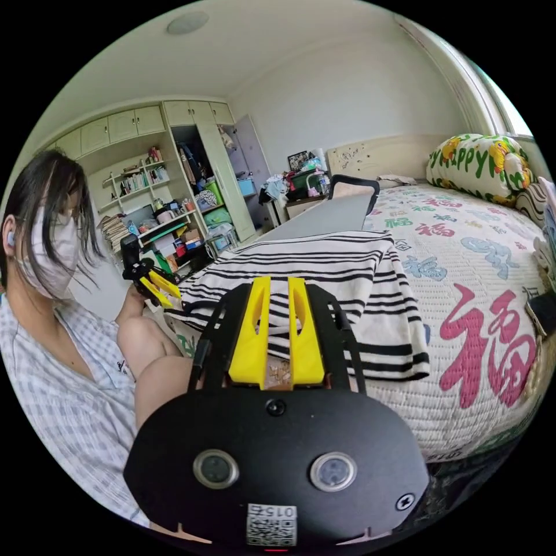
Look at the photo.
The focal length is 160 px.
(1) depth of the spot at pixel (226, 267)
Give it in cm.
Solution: 43.0 centimetres.
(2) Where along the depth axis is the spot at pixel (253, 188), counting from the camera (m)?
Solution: 2.672 metres.
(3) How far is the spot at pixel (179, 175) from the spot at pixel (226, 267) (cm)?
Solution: 231.9 centimetres.
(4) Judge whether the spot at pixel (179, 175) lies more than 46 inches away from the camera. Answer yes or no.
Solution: Yes.
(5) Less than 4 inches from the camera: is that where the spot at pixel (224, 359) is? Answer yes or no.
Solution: Yes.
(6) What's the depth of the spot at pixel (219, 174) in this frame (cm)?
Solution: 208.5 centimetres.
